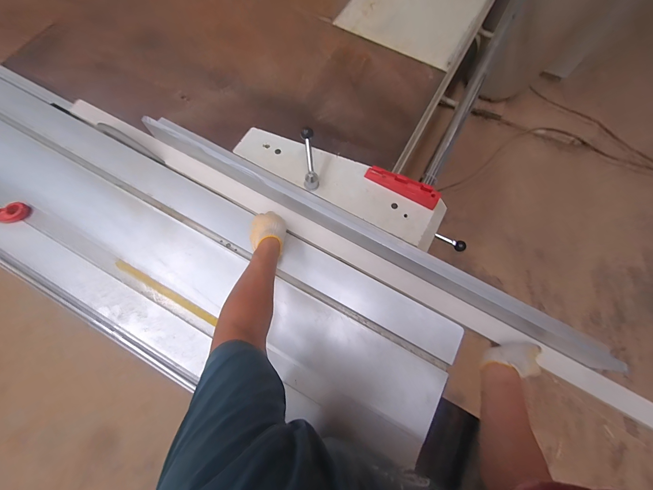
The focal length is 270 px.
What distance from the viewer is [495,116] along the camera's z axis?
67.92 inches

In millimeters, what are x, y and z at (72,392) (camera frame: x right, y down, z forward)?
(-1399, 810, 1507)

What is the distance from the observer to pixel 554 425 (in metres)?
1.312

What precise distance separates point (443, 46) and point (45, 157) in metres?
1.192

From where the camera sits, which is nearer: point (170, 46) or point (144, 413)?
point (170, 46)

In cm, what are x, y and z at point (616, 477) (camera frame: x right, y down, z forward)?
(130.2, 104.1, 122.9)

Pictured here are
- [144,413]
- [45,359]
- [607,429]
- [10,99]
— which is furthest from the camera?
[144,413]

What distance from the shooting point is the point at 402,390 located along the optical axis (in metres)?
0.591

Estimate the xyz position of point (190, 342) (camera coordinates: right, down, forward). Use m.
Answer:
(-0.298, 0.213, 0.599)

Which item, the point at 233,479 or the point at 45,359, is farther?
the point at 45,359

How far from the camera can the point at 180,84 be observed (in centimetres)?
82.1

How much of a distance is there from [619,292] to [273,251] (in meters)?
1.910

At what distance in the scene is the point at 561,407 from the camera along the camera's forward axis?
4.344 feet

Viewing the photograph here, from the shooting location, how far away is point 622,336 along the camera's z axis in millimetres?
1410

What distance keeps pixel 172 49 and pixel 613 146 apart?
242.0cm

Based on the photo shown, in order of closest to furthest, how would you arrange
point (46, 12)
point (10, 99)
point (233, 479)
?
point (233, 479) < point (10, 99) < point (46, 12)

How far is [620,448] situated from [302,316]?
5.571ft

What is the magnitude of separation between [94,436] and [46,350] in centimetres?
54.6

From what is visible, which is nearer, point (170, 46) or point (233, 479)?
point (233, 479)

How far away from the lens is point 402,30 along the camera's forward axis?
0.923 metres

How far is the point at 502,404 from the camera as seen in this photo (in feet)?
1.623

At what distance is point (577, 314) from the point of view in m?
1.455

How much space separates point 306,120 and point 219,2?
561 millimetres
